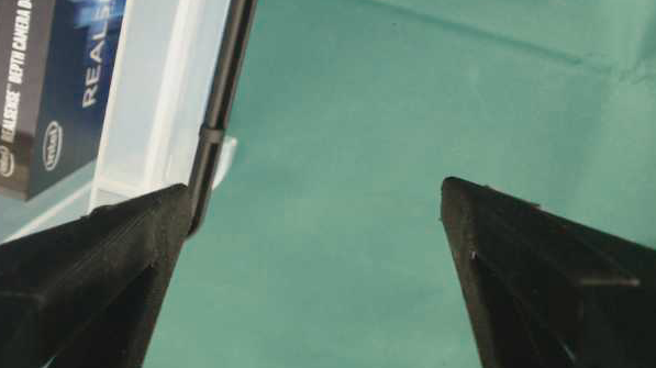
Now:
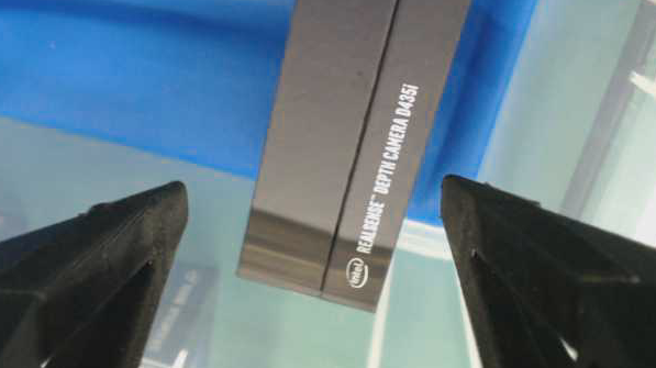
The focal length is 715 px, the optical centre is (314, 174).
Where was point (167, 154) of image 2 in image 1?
out of view
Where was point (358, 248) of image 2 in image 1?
[2, 136]
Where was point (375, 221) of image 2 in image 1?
[13, 110]
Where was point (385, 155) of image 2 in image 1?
[14, 45]
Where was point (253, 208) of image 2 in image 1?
out of view
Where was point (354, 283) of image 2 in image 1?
[3, 172]
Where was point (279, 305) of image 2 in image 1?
hidden
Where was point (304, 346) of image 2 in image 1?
hidden
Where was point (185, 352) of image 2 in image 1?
out of view
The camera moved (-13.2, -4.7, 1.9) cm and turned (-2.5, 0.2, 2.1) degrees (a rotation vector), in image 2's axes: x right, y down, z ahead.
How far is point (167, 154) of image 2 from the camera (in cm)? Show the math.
Match in image 1: out of view, so can't triangulate
Depth by eye ≈ 34.1 cm
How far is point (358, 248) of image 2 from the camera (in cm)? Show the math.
Match in image 1: (2, 136)
Lens distortion: small
With the camera's turn undone = (2, 136) rotated by (2.5, -0.2, -2.1) degrees = (-4, 116)
Disparity in x = -4 - 358 = -362 px
Pixels from centre = -4 - 314 = -318 px
Depth = (focal length * move right - pixels from centre * move ahead) / disparity = (715 * (-13.2) - (-318) * 1.9) / (-362) = (-9438 - (-604.2)) / (-362) = -8833.8 / (-362) = 24.4 cm
